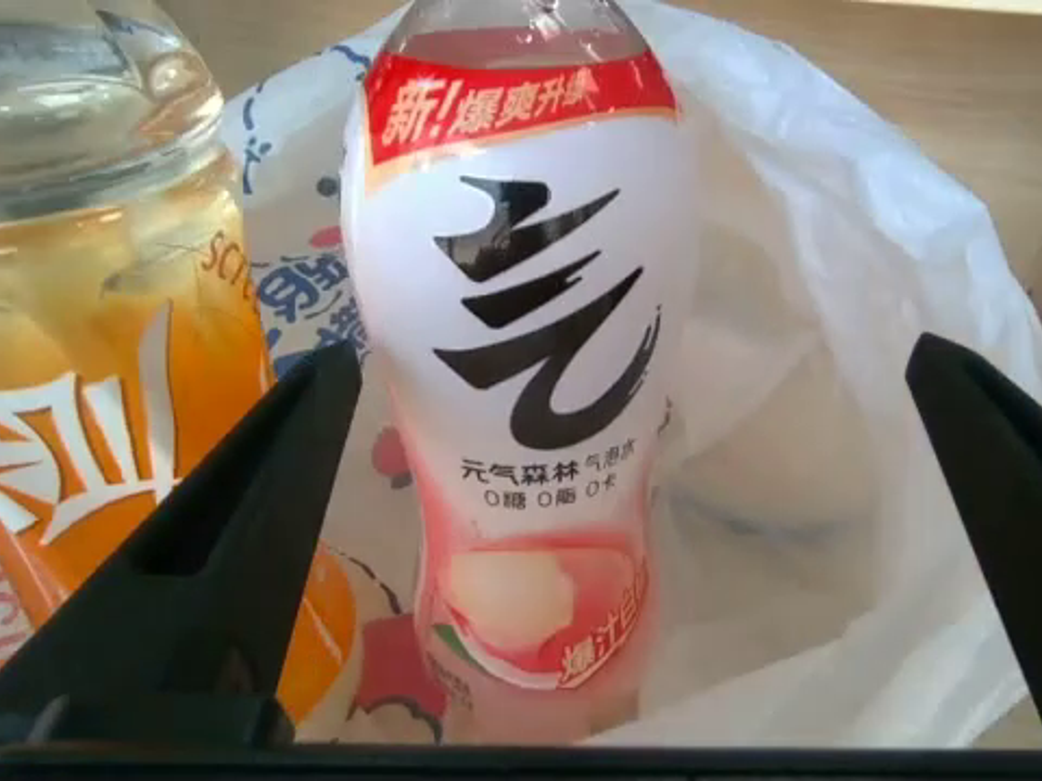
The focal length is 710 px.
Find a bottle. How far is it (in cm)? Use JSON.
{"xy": [519, 209], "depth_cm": 10.5}
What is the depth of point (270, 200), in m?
0.206
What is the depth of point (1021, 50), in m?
0.328
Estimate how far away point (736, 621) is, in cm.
21.3
